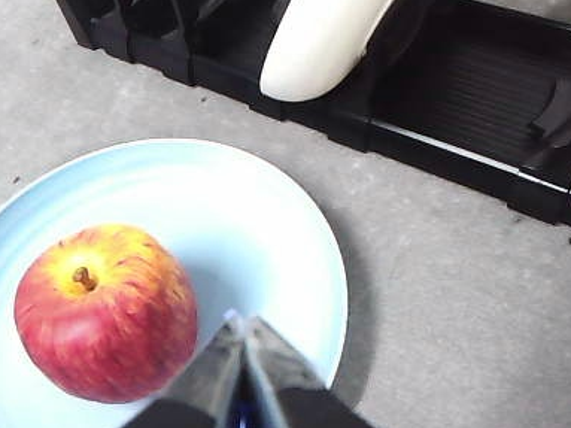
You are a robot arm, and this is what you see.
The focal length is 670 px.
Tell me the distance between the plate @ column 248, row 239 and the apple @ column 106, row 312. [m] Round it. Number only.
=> 0.11
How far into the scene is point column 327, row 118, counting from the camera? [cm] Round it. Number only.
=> 36
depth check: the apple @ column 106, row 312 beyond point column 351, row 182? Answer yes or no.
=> no
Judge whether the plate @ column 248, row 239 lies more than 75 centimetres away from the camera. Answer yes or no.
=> no
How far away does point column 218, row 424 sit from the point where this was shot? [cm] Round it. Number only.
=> 9
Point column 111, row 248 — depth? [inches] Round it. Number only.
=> 10
